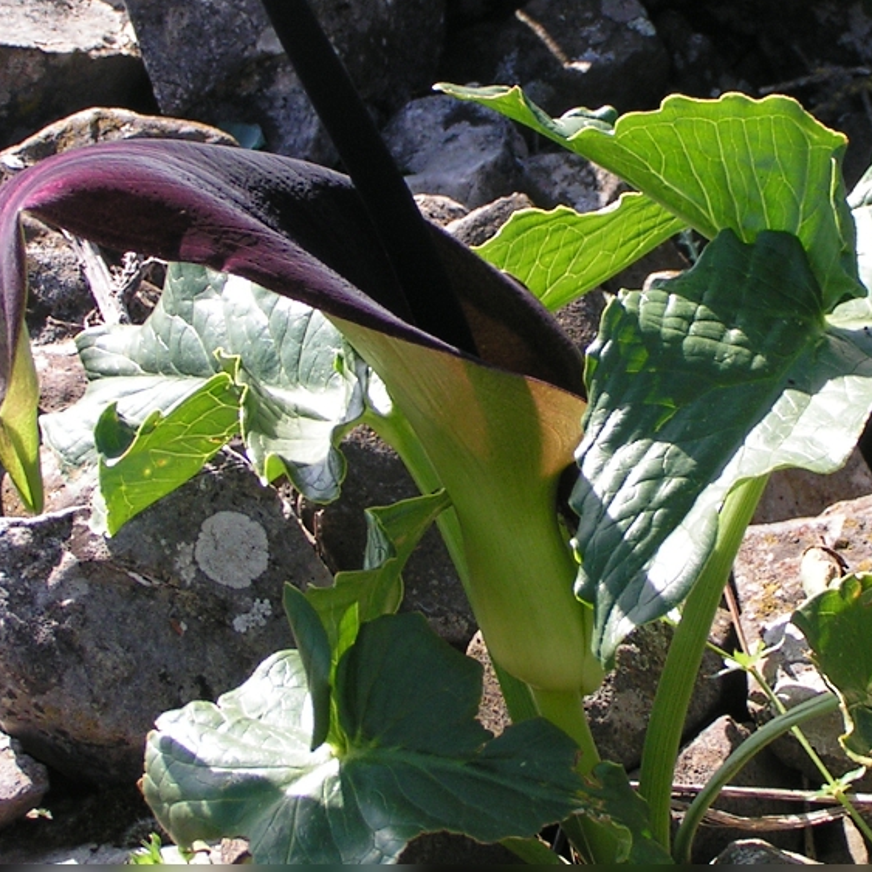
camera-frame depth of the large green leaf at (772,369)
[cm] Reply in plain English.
About 53.9 cm from the camera.
